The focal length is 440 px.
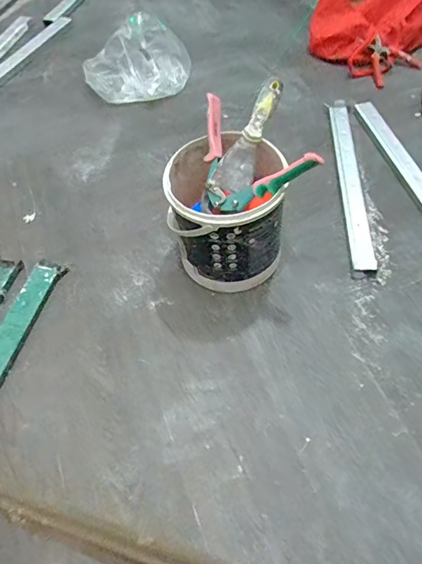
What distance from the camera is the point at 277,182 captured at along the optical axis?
22.98 inches

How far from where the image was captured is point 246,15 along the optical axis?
4.030 ft

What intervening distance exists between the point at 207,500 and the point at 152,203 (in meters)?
0.53

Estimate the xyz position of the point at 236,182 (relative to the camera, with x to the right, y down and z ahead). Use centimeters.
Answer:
(3.9, -14.9, 65.2)

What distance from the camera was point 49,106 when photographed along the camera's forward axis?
3.464 feet

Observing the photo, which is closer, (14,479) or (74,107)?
(14,479)

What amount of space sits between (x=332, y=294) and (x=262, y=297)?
118mm

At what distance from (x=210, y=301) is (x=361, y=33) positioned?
0.74 m

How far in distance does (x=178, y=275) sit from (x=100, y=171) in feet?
1.05

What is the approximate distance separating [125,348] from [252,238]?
10.33 inches

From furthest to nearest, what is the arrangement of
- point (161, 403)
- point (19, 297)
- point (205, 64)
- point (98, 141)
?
point (205, 64), point (98, 141), point (19, 297), point (161, 403)

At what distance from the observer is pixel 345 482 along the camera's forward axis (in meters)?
0.57

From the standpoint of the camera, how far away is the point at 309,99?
3.187 feet

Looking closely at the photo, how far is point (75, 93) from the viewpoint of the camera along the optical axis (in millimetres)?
1068

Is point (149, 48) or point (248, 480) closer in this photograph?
point (248, 480)

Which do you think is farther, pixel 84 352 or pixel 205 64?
pixel 205 64

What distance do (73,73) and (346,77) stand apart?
68.2 cm

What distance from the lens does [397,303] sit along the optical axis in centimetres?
69.7

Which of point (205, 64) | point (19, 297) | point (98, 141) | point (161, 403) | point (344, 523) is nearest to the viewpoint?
point (344, 523)

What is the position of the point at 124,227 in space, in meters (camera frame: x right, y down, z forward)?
(-0.163, -0.104, 0.829)

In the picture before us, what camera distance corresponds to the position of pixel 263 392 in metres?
0.64

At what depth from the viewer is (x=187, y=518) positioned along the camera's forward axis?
0.56m

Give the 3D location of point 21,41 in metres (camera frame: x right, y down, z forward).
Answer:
(-0.534, -0.678, 1.241)
